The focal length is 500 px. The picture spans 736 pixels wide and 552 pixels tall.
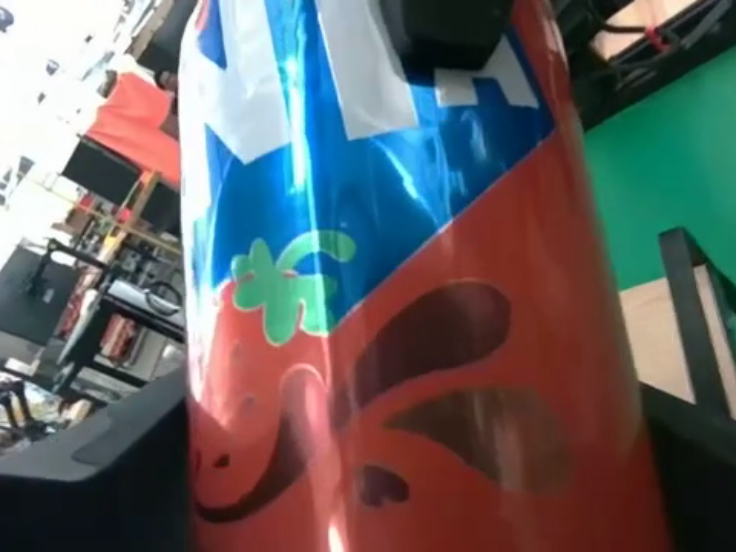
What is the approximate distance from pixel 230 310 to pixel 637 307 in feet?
0.837

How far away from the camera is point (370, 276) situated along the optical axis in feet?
0.211

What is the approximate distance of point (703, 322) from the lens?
208 mm

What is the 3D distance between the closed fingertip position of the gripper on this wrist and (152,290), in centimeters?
383.1

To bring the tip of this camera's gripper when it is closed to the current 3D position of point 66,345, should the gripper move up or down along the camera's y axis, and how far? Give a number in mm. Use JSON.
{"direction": "down", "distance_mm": 418}

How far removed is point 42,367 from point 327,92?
381.7 cm

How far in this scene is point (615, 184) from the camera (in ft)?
1.689

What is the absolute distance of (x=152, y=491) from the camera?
0.215ft

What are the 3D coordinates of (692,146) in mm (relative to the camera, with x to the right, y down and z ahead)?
(298, -119, 469)

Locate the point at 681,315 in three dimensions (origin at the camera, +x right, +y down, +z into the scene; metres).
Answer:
(0.133, 0.017, 0.215)

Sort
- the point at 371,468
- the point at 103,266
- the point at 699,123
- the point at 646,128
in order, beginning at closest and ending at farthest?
1. the point at 371,468
2. the point at 699,123
3. the point at 646,128
4. the point at 103,266

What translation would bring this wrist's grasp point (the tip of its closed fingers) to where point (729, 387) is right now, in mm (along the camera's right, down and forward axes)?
(137, 24, 91)

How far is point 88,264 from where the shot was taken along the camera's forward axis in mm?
3215

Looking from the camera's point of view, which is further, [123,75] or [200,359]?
[123,75]

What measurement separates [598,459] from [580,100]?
0.584m

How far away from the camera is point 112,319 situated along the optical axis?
10.851ft

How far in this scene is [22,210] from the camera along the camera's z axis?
434.7cm

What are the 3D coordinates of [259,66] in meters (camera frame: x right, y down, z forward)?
(-0.016, -0.032, 0.074)

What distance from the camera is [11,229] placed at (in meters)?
4.311

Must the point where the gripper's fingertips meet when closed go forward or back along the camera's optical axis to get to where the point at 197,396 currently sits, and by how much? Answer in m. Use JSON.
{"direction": "back", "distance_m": 0.037}

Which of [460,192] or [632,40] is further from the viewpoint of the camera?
[632,40]

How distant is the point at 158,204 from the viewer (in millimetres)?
4224

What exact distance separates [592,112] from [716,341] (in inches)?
16.80

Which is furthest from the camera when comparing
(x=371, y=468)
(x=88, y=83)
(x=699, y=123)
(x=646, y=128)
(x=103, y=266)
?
(x=88, y=83)

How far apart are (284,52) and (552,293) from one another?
2.02 inches

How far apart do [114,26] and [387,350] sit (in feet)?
18.354

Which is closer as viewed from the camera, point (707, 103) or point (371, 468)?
point (371, 468)
